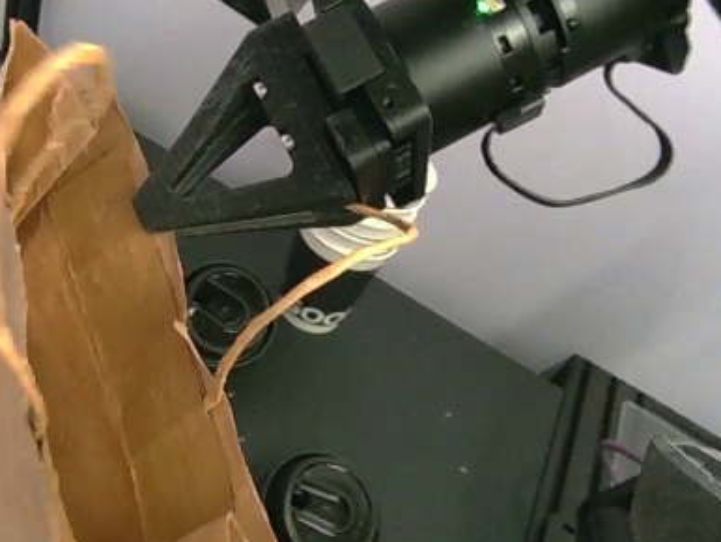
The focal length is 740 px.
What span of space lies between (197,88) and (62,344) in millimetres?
578

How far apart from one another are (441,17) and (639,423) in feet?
2.010

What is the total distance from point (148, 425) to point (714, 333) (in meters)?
0.626

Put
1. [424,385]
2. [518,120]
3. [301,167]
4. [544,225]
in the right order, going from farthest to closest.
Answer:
[544,225] → [424,385] → [518,120] → [301,167]

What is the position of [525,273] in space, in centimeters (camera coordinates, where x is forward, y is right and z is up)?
(76.3, 16.7, -0.2)

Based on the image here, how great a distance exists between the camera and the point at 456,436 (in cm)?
64.9

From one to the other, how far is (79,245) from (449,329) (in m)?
0.516

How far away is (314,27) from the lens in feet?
0.714

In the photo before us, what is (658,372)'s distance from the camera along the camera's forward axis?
770 mm

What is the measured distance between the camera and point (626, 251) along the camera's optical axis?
713 millimetres

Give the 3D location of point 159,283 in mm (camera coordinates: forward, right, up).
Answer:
(257, -72, -4)

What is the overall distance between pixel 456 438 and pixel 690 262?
0.272m

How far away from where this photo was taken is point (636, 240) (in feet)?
2.311

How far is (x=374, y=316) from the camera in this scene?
2.340 feet

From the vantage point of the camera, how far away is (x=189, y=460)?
0.778 ft

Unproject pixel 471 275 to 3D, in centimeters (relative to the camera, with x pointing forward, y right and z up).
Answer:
(78.8, 11.6, -0.4)

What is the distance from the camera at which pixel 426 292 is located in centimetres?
81.8

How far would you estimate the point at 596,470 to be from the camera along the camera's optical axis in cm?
68.2

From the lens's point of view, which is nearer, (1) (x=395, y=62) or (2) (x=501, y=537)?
(1) (x=395, y=62)

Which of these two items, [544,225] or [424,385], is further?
[544,225]

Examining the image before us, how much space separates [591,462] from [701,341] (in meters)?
0.167

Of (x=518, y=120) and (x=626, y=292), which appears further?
(x=626, y=292)

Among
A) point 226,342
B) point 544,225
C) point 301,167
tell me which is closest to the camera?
point 301,167
